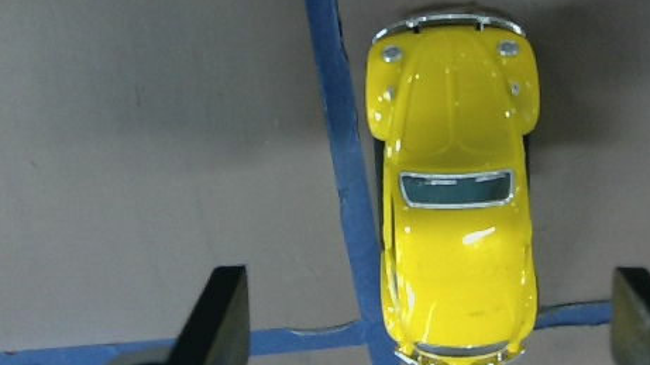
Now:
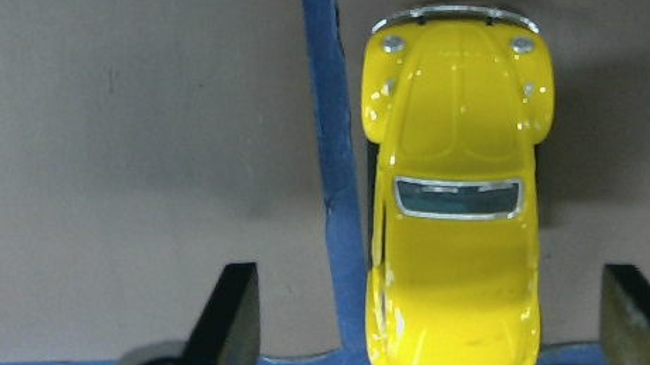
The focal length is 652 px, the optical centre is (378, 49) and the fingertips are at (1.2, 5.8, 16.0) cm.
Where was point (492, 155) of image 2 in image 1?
[486, 149]
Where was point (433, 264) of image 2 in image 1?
[437, 248]
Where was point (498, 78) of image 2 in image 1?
[487, 78]
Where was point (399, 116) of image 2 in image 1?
[401, 117]
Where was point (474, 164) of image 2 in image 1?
[470, 158]
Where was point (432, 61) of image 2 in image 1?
[427, 67]
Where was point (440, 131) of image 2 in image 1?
[438, 130]
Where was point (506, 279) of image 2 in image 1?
[503, 258]
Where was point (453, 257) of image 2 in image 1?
[455, 240]
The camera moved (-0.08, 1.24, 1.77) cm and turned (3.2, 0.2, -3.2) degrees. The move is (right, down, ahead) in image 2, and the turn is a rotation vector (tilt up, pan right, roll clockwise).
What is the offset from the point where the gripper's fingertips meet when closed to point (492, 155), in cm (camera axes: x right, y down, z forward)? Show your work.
In image 1: (486, 149)
Lens distortion: small
Without the rotation = (486, 149) rotated by (-3.2, -0.2, 3.2) degrees = (478, 192)
Shift in y = 192 − 155 = 37 px
Pixels from centre = 192 − 49 = 143 px
Depth = (focal length × move down − pixels from centre × move ahead) / shift = (652 × 1.24 − 143 × 1.77) / 37 = (808.48 − 253.11) / 37 = 555.37 / 37 = 15.0 cm
Right of the camera = (x − centre x) × depth / focal length = (492 − 378) × 15.0 / 652 = 2.6 cm
Down from the camera = (y − centre y) × depth / focal length = (155 − 49) × 15.0 / 652 = 2.4 cm
From the fingertips = (right, down, depth) − fingertips = (2.6, 2.4, 15.0) − (1.2, 5.8, 16.0) = (1.4, -3.4, -1.0) cm
Would closing now pinch that exact spot? no
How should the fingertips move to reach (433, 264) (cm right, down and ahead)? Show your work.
In image 1: (437, 248)
Lens distortion: small
Without the rotation = (437, 248) rotated by (-3.2, -0.2, 3.2) degrees = (423, 291)
Shift in y = 291 − 264 = 27 px
Pixels from centre = 291 − 49 = 242 px
Depth = (focal length × move down − pixels from centre × move ahead) / shift = (652 × 1.24 − 242 × 1.77) / 27 = (808.48 − 428.34) / 27 = 380.14 / 27 = 14.1 cm
Right of the camera = (x − centre x) × depth / focal length = (433 − 378) × 14.1 / 652 = 1.2 cm
Down from the camera = (y − centre y) × depth / focal length = (264 − 49) × 14.1 / 652 = 4.6 cm
From the fingertips = (right, down, depth) − fingertips = (1.2, 4.6, 14.1) − (1.2, 5.8, 16.0) = (0.0, -1.2, -1.9) cm
Would closing now pinch that exact spot? maybe
